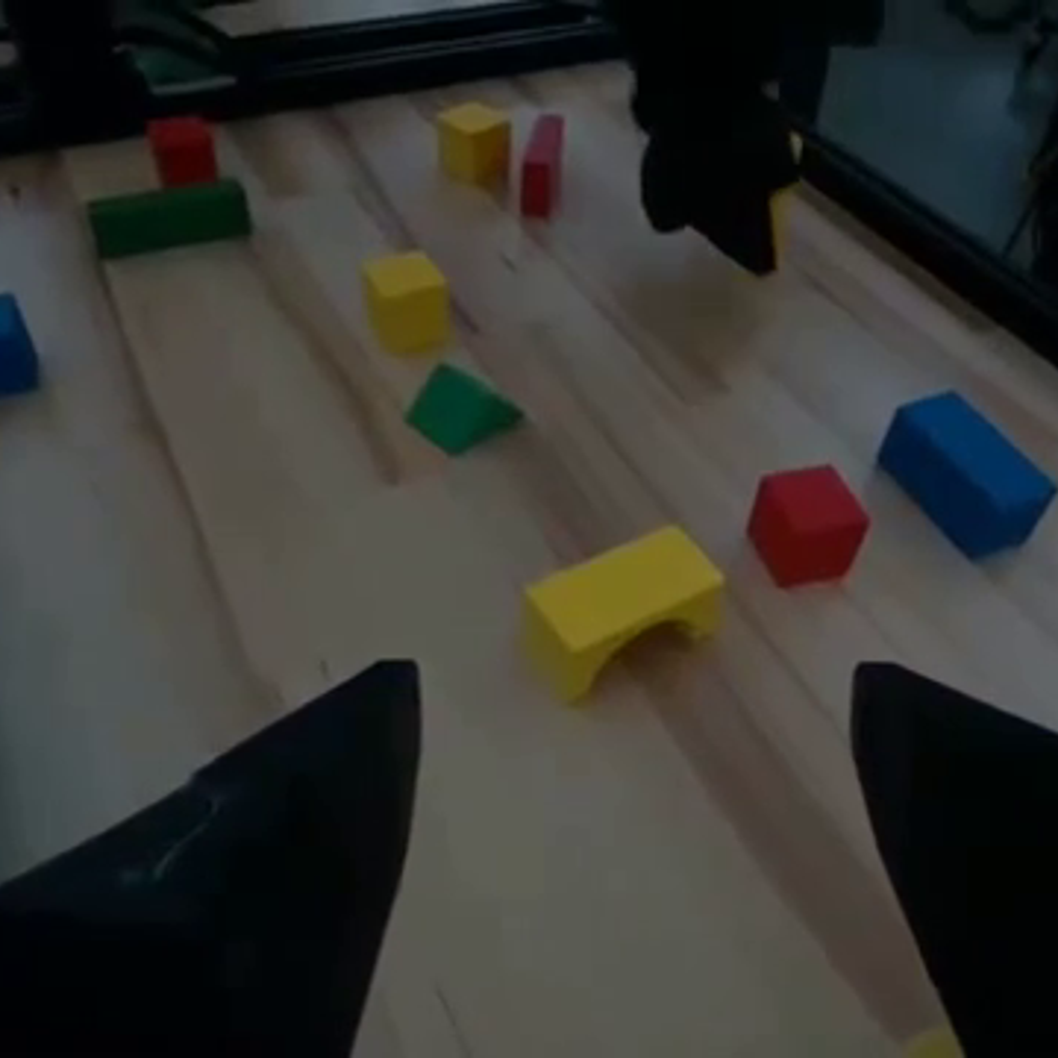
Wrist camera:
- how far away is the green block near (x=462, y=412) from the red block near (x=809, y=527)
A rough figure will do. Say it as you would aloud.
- fifteen centimetres
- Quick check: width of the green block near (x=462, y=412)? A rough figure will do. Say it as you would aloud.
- three centimetres
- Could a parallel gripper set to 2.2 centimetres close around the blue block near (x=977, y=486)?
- nope
